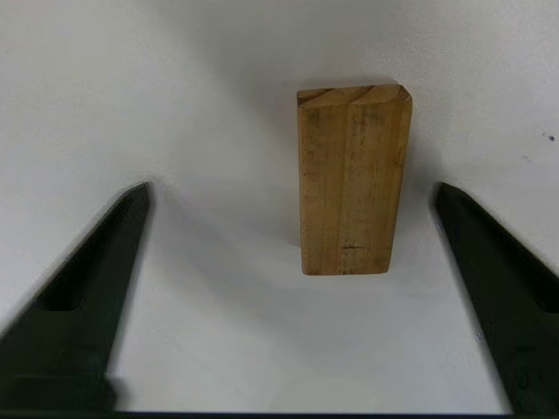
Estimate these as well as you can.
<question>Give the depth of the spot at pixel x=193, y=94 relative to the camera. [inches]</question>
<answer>~4.3 in</answer>
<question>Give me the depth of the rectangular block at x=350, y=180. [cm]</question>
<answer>~10.6 cm</answer>
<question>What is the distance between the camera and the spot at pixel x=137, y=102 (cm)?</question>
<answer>~11.0 cm</answer>
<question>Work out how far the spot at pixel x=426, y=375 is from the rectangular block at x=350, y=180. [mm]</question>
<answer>~119 mm</answer>
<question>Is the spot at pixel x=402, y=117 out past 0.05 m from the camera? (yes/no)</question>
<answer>yes</answer>
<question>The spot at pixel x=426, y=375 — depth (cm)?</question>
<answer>~17.5 cm</answer>
